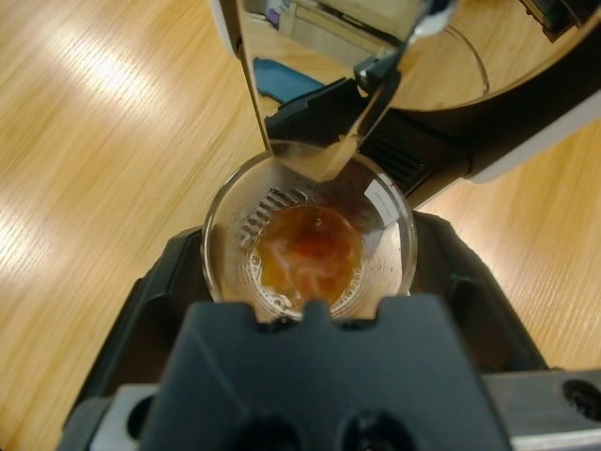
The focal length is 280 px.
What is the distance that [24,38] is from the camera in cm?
21.9

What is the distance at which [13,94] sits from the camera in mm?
210

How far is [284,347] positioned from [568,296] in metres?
0.25

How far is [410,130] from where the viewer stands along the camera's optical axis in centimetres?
8.3

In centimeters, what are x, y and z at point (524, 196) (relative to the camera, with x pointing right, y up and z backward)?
(16.8, 3.6, -21.3)

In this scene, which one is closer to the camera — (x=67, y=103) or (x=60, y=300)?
(x=60, y=300)

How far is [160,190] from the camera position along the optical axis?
203 mm

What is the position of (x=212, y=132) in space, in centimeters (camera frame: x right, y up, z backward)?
(-7.2, 8.5, -21.2)

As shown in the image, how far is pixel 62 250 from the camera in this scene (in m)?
0.19

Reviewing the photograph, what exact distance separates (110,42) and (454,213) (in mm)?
305

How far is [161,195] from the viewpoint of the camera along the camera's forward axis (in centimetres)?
20.2

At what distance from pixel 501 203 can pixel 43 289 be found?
1.101ft

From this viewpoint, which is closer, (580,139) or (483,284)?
(483,284)

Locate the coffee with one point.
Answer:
[309,252]

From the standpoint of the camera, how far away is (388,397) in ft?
0.14

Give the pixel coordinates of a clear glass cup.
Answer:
[230,221]

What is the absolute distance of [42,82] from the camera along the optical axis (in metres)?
0.21

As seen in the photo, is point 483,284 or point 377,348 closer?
point 377,348

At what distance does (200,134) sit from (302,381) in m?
0.21
